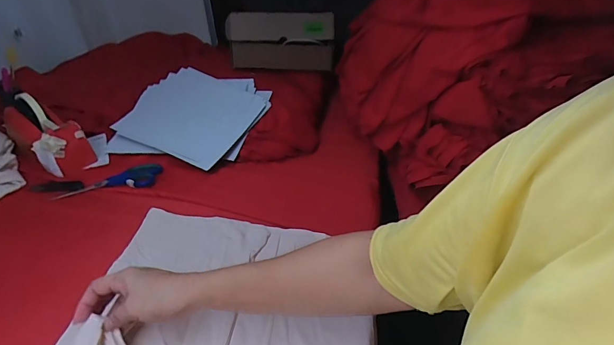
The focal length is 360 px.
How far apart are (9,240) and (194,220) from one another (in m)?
0.28

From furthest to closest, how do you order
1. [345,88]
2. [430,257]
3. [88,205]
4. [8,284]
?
1. [345,88]
2. [88,205]
3. [8,284]
4. [430,257]

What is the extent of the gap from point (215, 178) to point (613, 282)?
0.63m

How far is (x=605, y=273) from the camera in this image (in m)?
0.16

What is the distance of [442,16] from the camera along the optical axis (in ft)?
2.06

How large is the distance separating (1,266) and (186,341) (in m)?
0.32

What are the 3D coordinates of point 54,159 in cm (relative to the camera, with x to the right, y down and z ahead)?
(-46.9, -2.5, 69.5)

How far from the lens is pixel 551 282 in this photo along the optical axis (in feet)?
0.59

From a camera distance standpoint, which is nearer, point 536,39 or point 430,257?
point 430,257

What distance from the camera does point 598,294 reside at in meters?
0.16

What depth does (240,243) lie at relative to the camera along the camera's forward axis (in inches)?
22.42

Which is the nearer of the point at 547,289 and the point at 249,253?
the point at 547,289

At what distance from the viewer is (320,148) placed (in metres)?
0.78

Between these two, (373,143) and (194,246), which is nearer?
(194,246)

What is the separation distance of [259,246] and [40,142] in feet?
1.52

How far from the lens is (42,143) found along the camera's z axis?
0.68m

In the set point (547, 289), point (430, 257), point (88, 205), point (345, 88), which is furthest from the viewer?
point (345, 88)

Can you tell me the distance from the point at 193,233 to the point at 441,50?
51.1 cm

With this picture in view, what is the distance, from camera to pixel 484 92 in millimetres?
552

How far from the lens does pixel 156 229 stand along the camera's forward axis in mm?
583

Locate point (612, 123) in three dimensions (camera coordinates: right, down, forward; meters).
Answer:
(0.152, -0.025, 0.175)

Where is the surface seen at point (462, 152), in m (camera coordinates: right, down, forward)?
(0.274, -0.035, 0.629)

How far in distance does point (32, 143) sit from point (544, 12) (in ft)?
3.06
